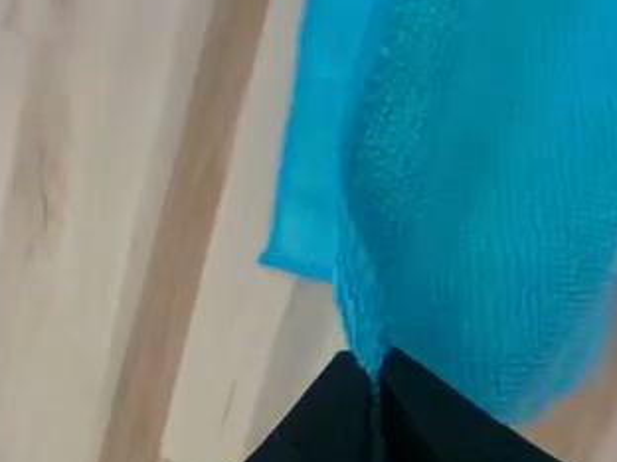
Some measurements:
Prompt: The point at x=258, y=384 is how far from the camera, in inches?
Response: Maybe 11.1in.

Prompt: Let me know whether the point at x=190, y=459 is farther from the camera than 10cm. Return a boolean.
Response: True

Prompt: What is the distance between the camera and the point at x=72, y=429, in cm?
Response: Close to 33.6cm.

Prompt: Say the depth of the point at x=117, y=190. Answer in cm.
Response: Roughly 30.9cm.

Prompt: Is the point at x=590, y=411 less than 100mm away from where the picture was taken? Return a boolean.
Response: False

